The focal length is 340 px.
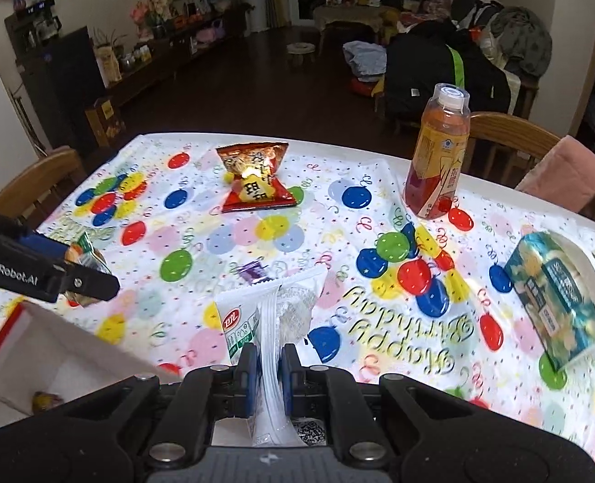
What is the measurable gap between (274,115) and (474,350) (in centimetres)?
213.7

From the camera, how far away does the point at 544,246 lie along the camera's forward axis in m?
0.330

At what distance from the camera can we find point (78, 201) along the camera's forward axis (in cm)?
52.7

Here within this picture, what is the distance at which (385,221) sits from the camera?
1.513ft

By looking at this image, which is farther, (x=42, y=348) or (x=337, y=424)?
(x=42, y=348)

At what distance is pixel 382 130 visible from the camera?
2.017m

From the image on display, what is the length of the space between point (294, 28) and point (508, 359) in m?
4.861

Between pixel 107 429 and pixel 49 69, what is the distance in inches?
94.66

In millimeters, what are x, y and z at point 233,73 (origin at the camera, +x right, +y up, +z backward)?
(-553, 1566, -2849)

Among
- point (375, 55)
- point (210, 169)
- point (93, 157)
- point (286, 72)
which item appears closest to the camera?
point (210, 169)

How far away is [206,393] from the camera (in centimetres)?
7.5

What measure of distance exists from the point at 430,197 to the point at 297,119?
1866 millimetres

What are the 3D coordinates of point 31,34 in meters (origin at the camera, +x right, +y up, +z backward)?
(-1.721, 1.468, -1.446)

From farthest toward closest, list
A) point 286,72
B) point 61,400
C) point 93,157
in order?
1. point 286,72
2. point 93,157
3. point 61,400

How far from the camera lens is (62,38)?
1528 millimetres

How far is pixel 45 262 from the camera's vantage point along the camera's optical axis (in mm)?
136

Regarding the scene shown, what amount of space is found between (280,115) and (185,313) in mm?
2043

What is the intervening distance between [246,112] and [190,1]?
212.5cm

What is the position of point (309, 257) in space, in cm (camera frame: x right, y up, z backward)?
(1.5, -1.9, -42.3)

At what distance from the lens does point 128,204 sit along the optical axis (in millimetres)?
510

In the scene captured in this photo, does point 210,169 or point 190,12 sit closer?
point 210,169

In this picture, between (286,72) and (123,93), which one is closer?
(123,93)

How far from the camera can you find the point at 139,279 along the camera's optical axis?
40.6 cm
